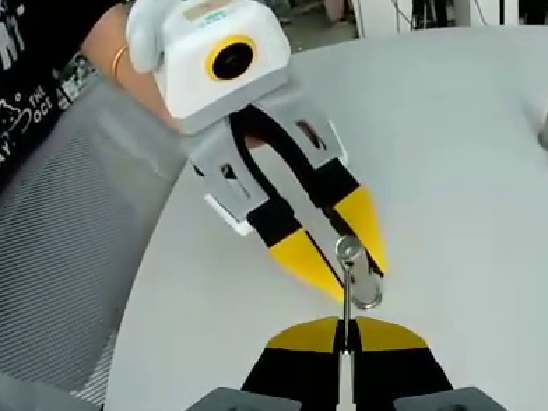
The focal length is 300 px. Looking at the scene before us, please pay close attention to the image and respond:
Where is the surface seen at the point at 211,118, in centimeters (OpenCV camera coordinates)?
(-3.7, -4.9, 16.4)

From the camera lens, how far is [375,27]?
1567mm

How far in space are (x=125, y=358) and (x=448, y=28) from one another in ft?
2.243

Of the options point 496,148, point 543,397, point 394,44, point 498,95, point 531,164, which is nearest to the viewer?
point 543,397

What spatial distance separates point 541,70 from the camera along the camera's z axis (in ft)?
0.817

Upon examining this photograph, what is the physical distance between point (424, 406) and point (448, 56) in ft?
1.486

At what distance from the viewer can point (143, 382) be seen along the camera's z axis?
190 mm

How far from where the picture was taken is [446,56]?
34.4cm

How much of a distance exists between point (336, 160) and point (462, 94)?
0.233 meters

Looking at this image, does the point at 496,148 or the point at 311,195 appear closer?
the point at 311,195

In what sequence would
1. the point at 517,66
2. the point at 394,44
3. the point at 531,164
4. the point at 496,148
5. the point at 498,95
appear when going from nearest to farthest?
the point at 531,164, the point at 496,148, the point at 498,95, the point at 517,66, the point at 394,44

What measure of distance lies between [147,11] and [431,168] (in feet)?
0.784

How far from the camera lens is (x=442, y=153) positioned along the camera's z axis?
229mm

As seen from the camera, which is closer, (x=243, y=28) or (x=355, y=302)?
(x=243, y=28)

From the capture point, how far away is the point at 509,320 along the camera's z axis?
124mm

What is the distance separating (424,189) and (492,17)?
203.1 cm

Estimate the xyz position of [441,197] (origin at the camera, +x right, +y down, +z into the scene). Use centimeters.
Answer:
(12.7, -0.5, 20.1)

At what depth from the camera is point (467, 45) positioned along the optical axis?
351mm

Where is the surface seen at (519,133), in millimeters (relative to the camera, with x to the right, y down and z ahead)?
(231, -67, 205)

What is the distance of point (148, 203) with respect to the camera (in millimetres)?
353

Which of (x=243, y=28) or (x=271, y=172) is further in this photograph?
(x=271, y=172)

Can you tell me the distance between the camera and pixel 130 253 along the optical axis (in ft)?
1.063

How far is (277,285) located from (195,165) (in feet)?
0.332
